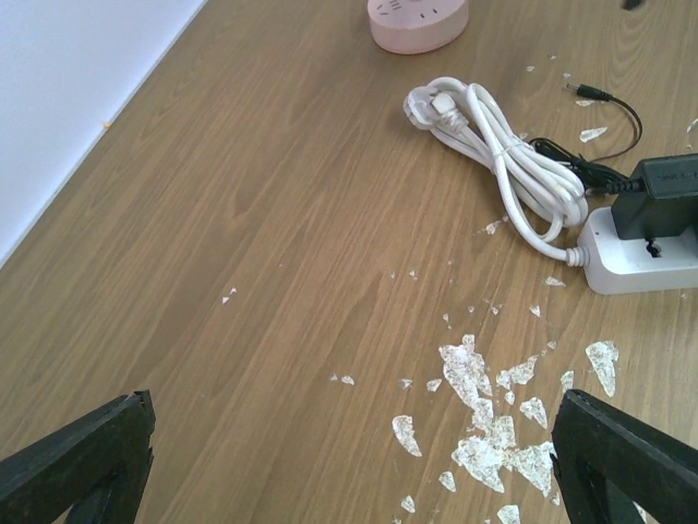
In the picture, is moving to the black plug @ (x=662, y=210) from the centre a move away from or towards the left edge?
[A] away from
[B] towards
A
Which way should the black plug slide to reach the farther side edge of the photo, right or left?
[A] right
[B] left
B
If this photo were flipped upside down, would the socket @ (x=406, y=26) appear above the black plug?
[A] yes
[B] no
B
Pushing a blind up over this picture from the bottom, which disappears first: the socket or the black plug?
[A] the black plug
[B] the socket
A
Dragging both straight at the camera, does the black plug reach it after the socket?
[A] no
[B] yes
A
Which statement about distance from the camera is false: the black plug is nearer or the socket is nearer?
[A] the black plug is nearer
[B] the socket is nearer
B
